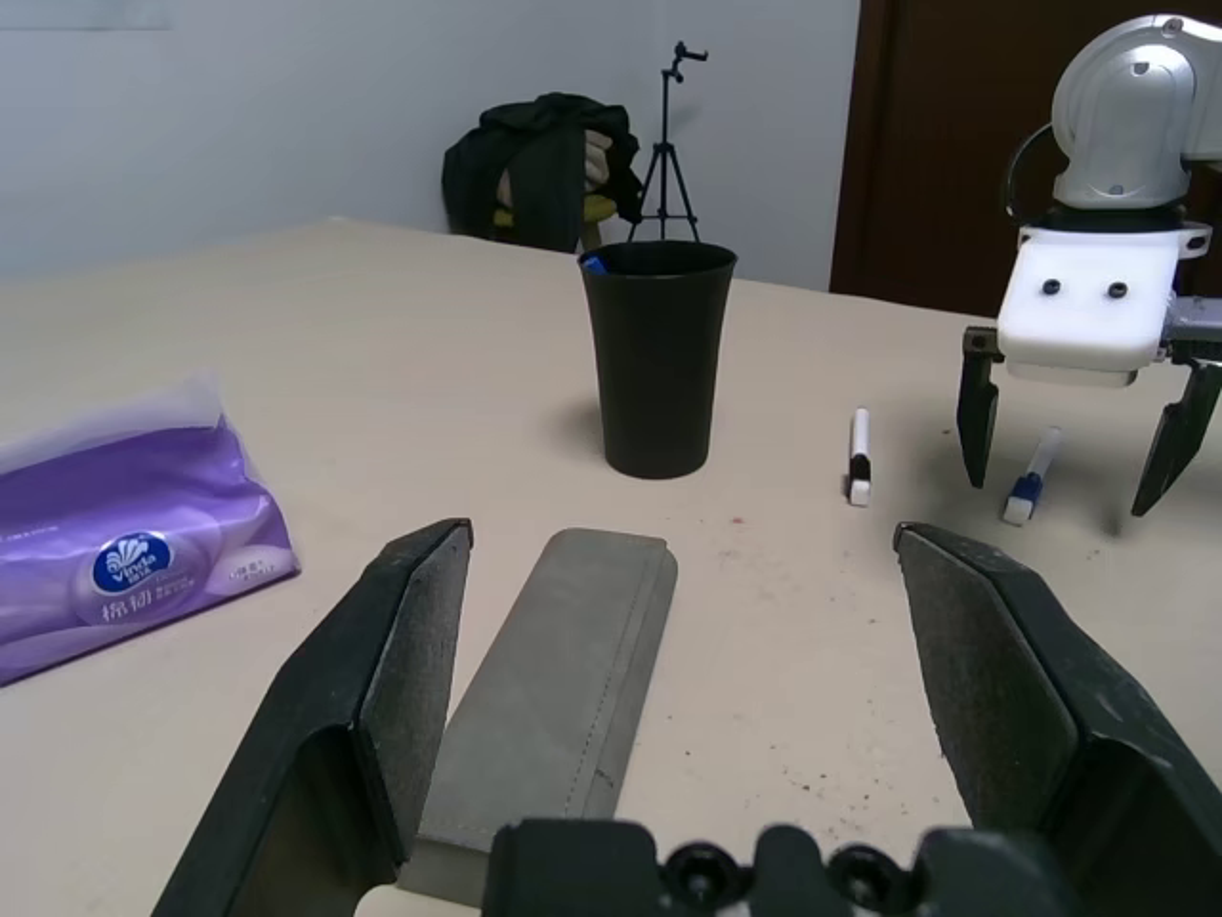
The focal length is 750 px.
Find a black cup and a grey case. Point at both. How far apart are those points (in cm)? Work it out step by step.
Black cup: pixel (655, 295), depth ≈ 35.5 cm
Grey case: pixel (537, 746), depth ≈ 22.5 cm
Gap across the image ≈ 16.9 cm
Depth gap = 35.5 − 22.5 = 13.0 cm
Distance = √(gap across the image² + depth gap²) = √(16.9² + 13.0²) = 21.3 cm
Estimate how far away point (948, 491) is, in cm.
39.3
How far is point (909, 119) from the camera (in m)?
1.90
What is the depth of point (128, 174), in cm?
126.5
